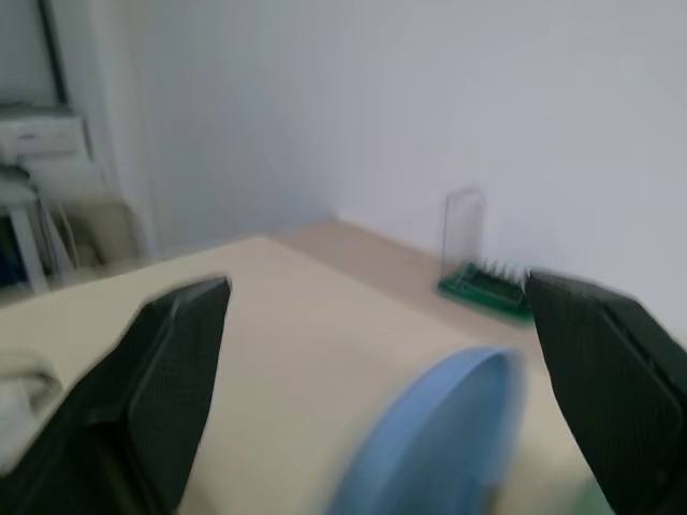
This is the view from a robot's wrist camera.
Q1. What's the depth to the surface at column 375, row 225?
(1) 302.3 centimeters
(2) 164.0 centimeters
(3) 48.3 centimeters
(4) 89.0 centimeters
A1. 4

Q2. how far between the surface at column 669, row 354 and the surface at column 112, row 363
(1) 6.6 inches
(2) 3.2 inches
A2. 2

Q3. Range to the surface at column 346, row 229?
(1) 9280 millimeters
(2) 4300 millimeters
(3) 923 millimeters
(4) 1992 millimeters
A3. 3

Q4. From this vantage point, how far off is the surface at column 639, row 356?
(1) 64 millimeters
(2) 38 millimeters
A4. 1

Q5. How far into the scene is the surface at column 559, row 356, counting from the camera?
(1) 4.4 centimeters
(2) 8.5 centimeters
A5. 2

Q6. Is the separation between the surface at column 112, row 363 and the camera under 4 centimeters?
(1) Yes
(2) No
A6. 2

